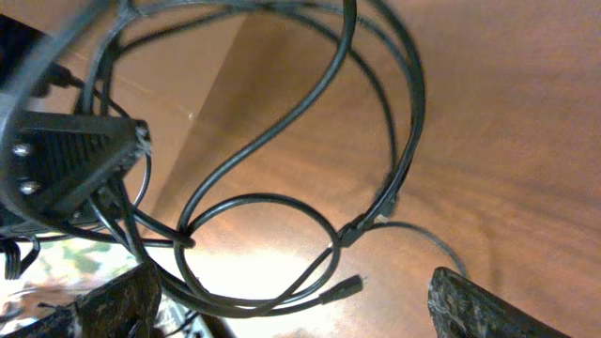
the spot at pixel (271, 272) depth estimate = 472 mm
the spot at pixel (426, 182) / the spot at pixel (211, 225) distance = 447 mm
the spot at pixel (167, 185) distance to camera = 873 mm
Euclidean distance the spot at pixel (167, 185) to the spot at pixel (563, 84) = 867 mm
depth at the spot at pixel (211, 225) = 637 mm
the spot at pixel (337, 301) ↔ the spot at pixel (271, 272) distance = 130 mm
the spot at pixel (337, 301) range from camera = 378 mm
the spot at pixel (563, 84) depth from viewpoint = 294 mm
